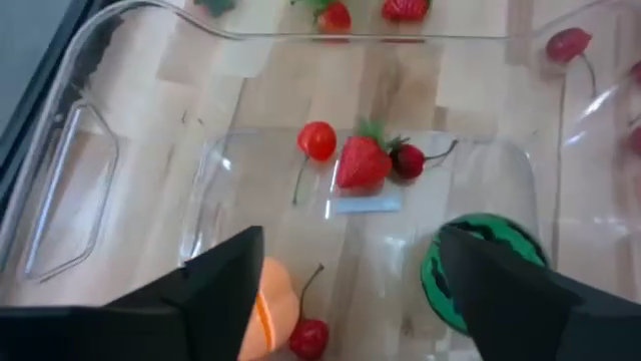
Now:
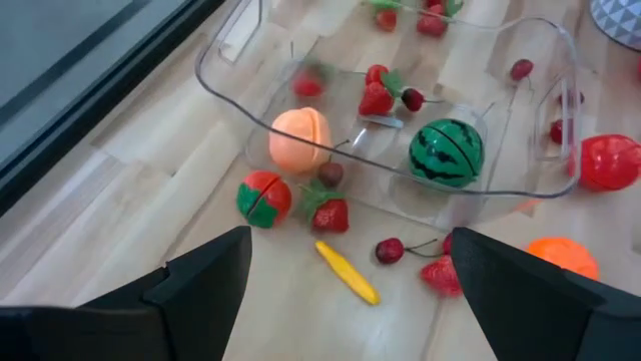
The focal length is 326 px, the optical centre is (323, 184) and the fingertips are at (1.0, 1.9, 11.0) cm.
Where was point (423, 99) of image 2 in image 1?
[423, 158]
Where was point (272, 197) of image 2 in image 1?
out of view
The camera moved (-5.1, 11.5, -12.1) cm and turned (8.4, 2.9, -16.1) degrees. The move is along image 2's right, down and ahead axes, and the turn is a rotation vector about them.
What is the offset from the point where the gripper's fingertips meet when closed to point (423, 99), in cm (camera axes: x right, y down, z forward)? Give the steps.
Match in image 1: (423, 158)
Lens distortion: small
With the camera's turn undone = (423, 158) rotated by (-8.4, -2.9, 16.1) degrees = (402, 232)
Disparity in y = 232 - 99 = 133 px
Pixels from centre = 232 - 184 = 48 px
Depth = (focal length * move down - pixels from centre * move ahead) / disparity = (326 * 11.5 - 48 * (-12.1)) / 133 = (3749 - (-580.8)) / 133 = 4329.8 / 133 = 32.6 cm
Right of the camera = (x - centre x) * depth / focal length = (423 - 323) * 32.6 / 326 = 10.0 cm
Down from the camera = (y - centre y) * depth / focal length = (99 - 184) * 32.6 / 326 = -8.5 cm
Offset = (right, down, depth) - fingertips = (10.0, -8.5, 32.6) - (1.0, 1.9, 11.0) = (9.0, -10.4, 21.6) cm
Between the fingers? no
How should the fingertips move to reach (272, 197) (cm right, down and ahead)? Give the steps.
Match in image 1: out of view, so can't triangulate
Estimated depth ≈ 25.2 cm
Right of the camera = (x - centre x) * depth / focal length = (272 - 323) * 25.2 / 326 = -3.9 cm
Down from the camera = (y - centre y) * depth / focal length = (197 - 184) * 25.2 / 326 = 1.0 cm
Offset = (right, down, depth) - fingertips = (-3.9, 1.0, 25.2) - (1.0, 1.9, 11.0) = (-4.9, -0.9, 14.2) cm
Between the fingers? no
